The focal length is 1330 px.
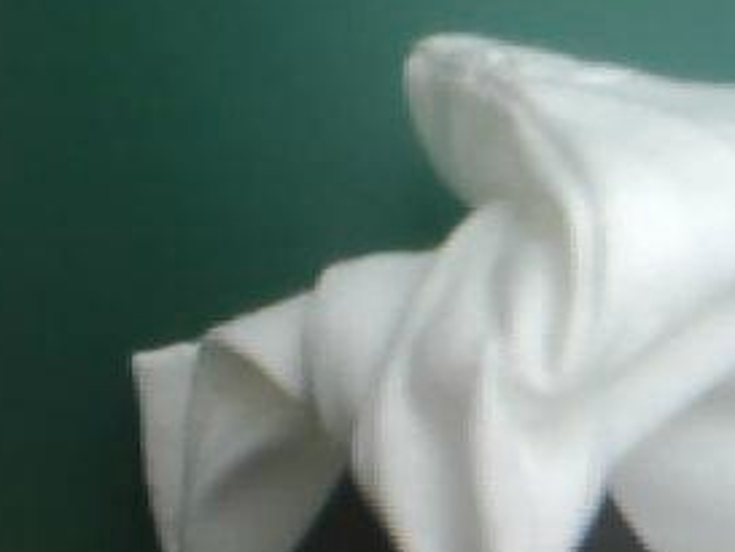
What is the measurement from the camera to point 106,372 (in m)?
0.174

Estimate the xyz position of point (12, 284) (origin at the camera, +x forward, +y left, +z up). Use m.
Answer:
(0.175, 0.045, -0.001)

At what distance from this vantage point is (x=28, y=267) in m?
0.175

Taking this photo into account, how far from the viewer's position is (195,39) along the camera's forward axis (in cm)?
17.8

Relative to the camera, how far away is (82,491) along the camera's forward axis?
0.173m

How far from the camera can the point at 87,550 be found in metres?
0.172

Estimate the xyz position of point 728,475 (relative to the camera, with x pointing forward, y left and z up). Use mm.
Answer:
(144, -39, -21)

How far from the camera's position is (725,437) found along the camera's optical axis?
0.144 meters

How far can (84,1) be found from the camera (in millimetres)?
178

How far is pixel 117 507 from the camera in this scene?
0.566ft

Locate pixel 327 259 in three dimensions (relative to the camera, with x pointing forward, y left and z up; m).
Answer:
(0.173, 0.005, 0.002)

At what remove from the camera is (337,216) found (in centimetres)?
17.5
